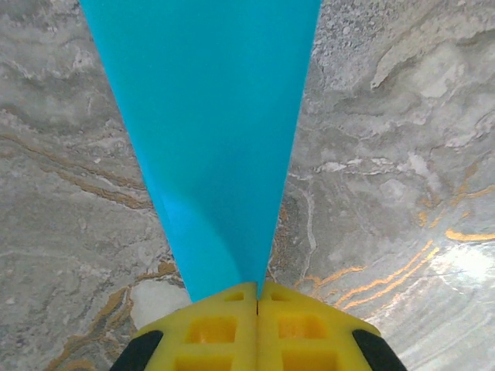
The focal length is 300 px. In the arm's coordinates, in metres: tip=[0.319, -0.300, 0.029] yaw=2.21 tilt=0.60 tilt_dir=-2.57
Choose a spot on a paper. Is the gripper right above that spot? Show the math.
Paper: pixel (209, 132)
Spot straight below the gripper: (254, 293)
Offset right in the picture: about -0.015 m
Offset up in the picture: about 0.055 m
Picture right, in the arm's axes = (cos(yaw), sin(yaw)) = (cos(2.21), sin(2.21)) = (-0.597, 0.803)
Picture up, in the arm's axes = (-sin(yaw), cos(yaw)) = (-0.803, -0.597)
Move = offset right * picture right + offset up * picture up = -0.015 * (-0.597, 0.803) + 0.055 * (-0.803, -0.597) = (-0.035, -0.045) m
Target = tip + move = (0.319, -0.300) + (-0.035, -0.045) = (0.284, -0.345) m
Distance to move = sqrt((-0.035)^2 + (-0.045)^2) = 0.057 m
Lined up (within 0.02 m)? 0.057 >= 0.02, so no
